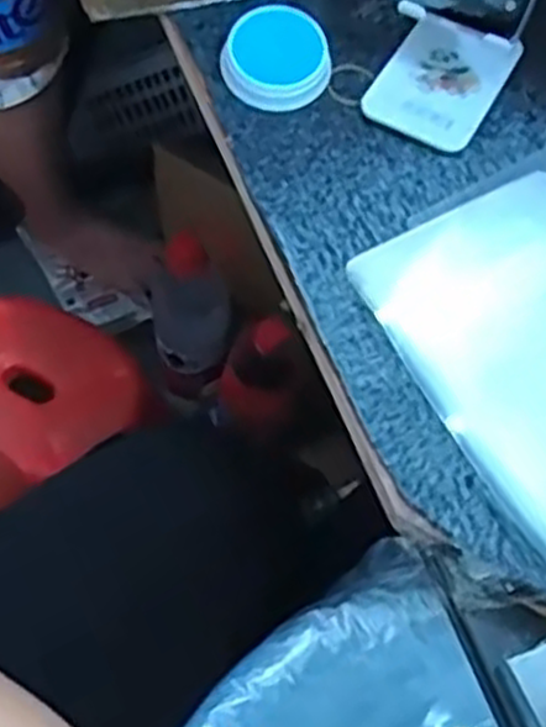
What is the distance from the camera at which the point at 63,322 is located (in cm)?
107.0

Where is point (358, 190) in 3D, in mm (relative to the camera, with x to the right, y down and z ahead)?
(47, -95, 500)

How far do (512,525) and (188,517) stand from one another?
0.728 ft

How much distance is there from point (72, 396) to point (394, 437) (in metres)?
0.685

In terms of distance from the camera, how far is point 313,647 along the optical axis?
0.543m

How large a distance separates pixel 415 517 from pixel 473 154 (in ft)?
0.709

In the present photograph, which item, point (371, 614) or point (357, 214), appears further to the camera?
point (371, 614)

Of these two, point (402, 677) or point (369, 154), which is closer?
point (369, 154)

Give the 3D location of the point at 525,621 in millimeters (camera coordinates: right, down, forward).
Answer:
(110, 112, 413)

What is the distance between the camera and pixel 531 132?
52.5 centimetres

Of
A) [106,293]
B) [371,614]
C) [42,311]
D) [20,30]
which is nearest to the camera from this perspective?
[371,614]

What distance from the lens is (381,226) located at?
0.491 meters

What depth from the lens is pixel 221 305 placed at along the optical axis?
1.013 metres

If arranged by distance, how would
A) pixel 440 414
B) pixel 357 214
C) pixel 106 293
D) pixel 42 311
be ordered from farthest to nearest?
pixel 106 293 > pixel 42 311 > pixel 357 214 > pixel 440 414

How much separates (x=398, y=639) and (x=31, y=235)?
0.821 m

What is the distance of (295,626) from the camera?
1.807ft

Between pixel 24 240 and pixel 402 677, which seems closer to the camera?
pixel 402 677

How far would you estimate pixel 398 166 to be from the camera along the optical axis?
508 millimetres

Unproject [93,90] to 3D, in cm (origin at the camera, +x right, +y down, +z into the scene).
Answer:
(-23.1, -35.1, 116.5)

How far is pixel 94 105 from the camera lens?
1.191 metres

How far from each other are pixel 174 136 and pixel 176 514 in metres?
0.871

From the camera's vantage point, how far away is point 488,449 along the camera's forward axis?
0.434 metres

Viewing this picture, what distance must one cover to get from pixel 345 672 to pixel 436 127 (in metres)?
0.319
